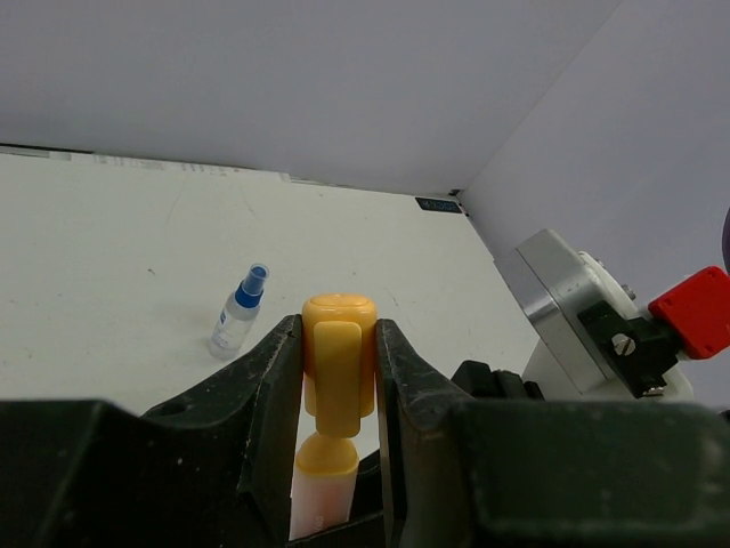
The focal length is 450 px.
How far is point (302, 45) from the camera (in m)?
0.56
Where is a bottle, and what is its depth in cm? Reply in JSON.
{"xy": [240, 313], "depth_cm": 40.7}
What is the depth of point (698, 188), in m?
0.62
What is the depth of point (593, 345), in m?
0.12
